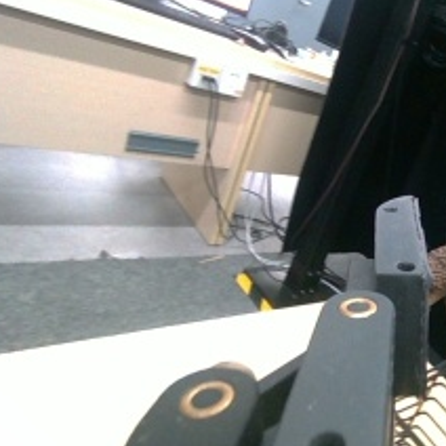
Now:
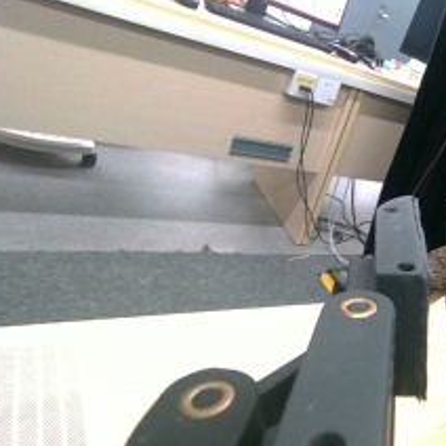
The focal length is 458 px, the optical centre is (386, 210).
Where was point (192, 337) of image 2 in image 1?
[24, 382]
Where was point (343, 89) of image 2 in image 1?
[252, 79]
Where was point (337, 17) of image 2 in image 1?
[245, 2]
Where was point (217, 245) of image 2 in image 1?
[118, 250]
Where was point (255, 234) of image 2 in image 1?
[163, 236]
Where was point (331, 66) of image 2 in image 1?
[237, 54]
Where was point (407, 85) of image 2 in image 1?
[319, 74]
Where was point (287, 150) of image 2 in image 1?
[192, 145]
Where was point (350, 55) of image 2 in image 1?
[258, 43]
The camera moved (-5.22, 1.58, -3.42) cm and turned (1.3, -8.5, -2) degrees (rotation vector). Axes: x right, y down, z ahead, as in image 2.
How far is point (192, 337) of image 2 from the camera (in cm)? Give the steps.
In image 1: (24, 382)
Lens distortion: too large to triangulate
Depth ~ 42.0 cm
